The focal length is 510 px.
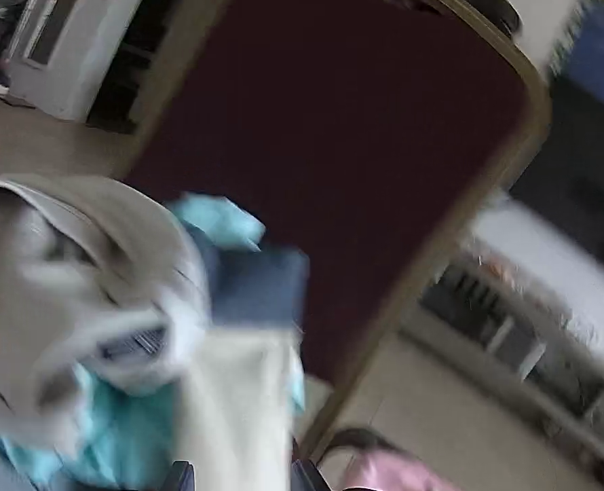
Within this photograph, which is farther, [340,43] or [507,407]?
[507,407]

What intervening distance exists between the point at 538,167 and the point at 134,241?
242.5 cm

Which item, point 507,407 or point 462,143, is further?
point 507,407

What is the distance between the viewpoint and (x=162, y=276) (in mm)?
182

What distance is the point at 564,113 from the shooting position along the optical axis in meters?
2.194

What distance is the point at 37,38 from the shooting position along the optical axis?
10.277 ft

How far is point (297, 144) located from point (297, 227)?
88 mm

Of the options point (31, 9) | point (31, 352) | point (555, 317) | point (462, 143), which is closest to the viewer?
point (31, 352)

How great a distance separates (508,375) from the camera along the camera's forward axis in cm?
219.2

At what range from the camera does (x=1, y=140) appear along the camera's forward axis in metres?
2.274

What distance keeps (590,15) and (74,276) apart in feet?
9.187

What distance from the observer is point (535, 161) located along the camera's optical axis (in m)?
2.257

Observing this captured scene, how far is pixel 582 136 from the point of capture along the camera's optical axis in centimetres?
217.3

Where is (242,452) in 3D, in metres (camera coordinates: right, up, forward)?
(-0.027, -0.094, 0.217)

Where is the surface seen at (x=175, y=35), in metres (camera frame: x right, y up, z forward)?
(-0.899, 1.630, 3.524)

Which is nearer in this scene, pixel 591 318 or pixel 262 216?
pixel 262 216

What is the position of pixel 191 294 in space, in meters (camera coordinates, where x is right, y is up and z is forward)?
(-0.041, -0.018, 0.186)

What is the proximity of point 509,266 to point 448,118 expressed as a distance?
2006mm

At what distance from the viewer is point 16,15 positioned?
3107mm

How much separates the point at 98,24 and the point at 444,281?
2717 mm

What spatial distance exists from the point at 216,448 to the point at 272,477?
0.113 feet

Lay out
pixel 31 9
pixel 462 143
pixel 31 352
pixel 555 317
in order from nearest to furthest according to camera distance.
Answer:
pixel 31 352 → pixel 462 143 → pixel 555 317 → pixel 31 9

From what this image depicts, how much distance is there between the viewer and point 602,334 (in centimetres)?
220.8
